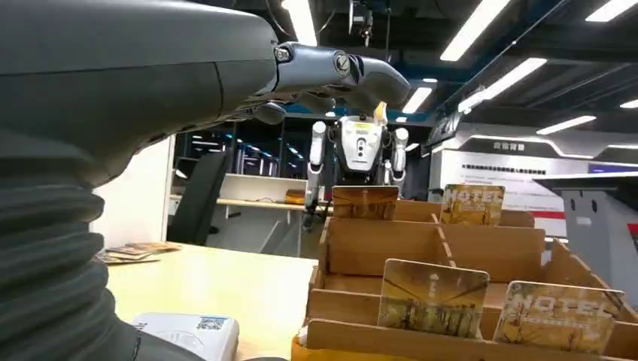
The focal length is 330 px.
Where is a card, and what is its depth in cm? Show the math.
Pixel: (432, 293)
Opposite edges: (382, 291), (482, 305)
Size in the image = sqrt((482 - 382)^2 + (305 - 291)^2) = 101 px
Physical size: about 5.1 cm
Depth = focal length * physical size / size in the image = 330 * 5.1 / 101 = 16.7 cm
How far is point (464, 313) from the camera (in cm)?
16.9
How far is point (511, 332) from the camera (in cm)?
16.5
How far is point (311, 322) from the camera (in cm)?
17.7
